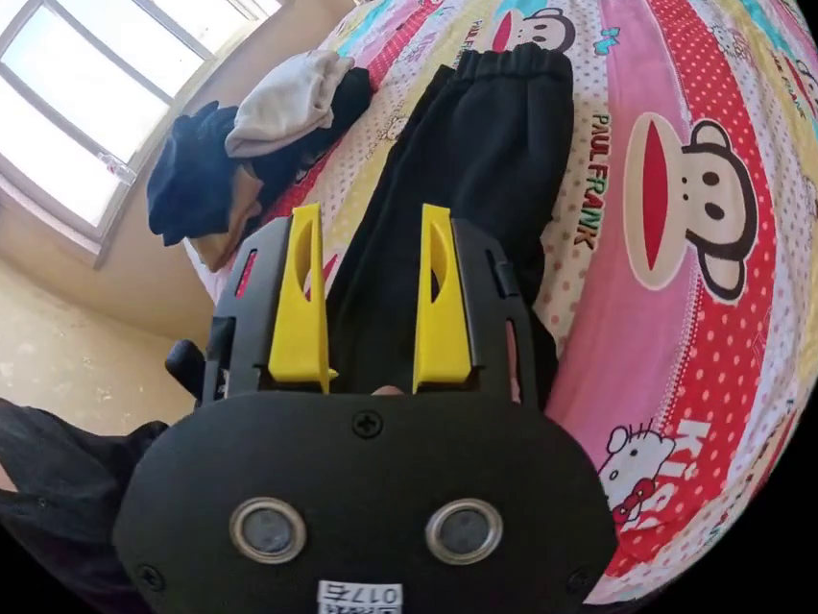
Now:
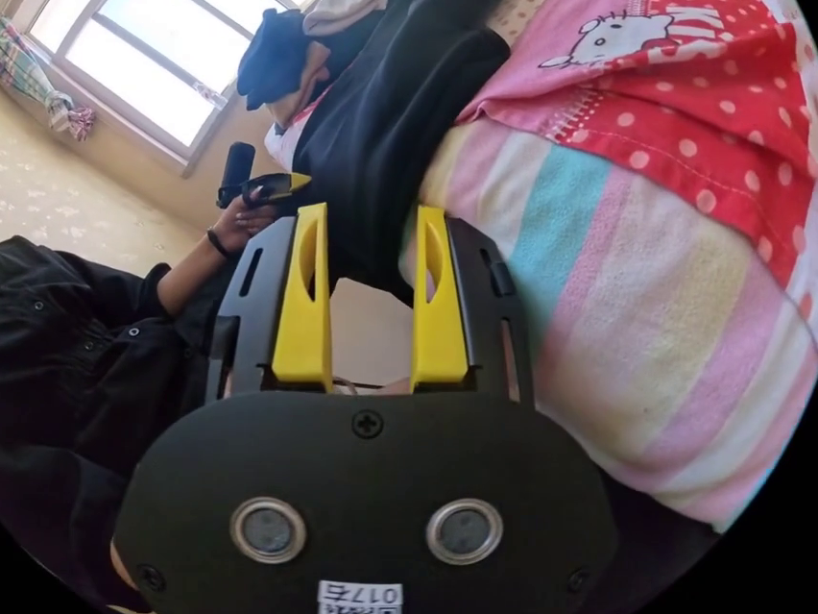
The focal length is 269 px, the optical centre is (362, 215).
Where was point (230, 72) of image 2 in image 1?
[137, 139]
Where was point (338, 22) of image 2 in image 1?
[271, 143]
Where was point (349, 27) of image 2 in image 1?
[284, 148]
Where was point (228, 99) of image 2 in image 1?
[135, 173]
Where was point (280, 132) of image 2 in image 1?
[211, 270]
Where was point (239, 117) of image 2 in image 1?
hidden
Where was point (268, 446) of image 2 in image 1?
on the gripper
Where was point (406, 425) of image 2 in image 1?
on the gripper
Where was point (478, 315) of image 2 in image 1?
on the gripper
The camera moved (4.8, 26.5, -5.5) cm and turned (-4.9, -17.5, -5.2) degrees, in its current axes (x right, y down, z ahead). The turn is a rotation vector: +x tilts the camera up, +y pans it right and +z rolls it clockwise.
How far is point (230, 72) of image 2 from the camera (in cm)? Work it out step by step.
Match in image 1: (137, 139)
Lens distortion: too large to triangulate
Depth ≈ 135.6 cm
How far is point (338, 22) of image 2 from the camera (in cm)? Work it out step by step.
Match in image 1: (271, 143)
Lens distortion: too large to triangulate
Depth ≈ 52.3 cm
